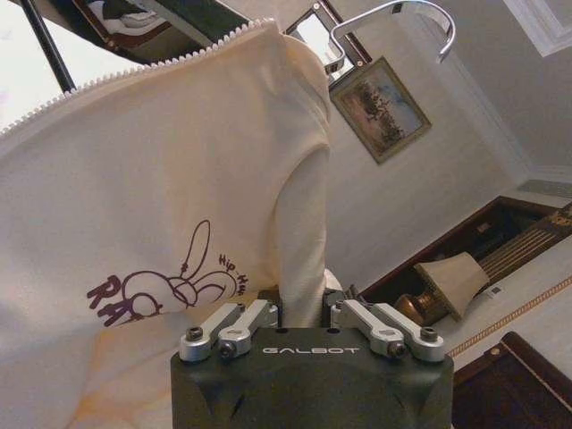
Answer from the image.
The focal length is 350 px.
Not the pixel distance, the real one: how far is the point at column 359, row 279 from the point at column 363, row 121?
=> 163 cm
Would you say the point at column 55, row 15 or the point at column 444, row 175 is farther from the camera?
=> The point at column 444, row 175
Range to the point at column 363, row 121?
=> 342 cm
